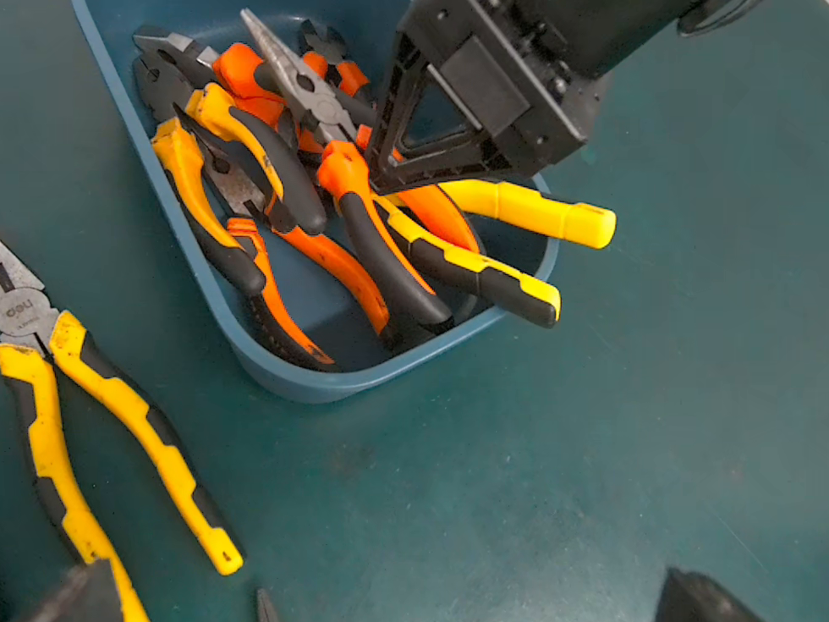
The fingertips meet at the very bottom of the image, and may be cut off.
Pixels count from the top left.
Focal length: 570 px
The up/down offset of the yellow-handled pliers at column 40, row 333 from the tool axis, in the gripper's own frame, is 3.6 centimetres down.
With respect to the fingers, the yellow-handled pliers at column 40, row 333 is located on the left.
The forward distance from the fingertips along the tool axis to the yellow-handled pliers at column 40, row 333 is 14.0 centimetres.
